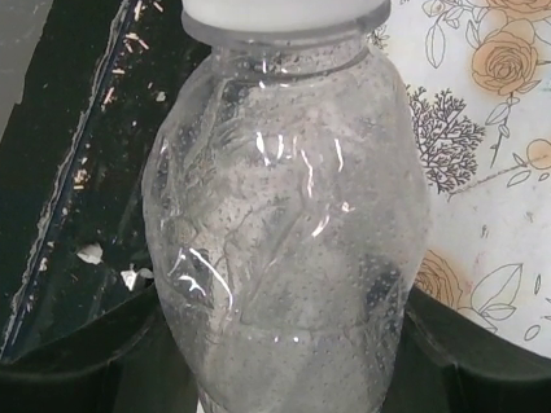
Operator: Estimate the distance from the camera to point (170, 351). Tell me briefly.
Robot: 10 cm or so.
Operator: Could you estimate how far point (316, 23) is from the camera? Tell me briefly.
Robot: 7 cm, roughly.
Operator: point (437, 159) further from lens than point (182, 47)
Robot: No.
Operator: 6.2 cm: is point (236, 392) farther than that from the camera?
Robot: Yes.
Operator: Please report the distance between the lens and point (236, 307). Answer in a sentence.
Robot: It's 8 cm away.
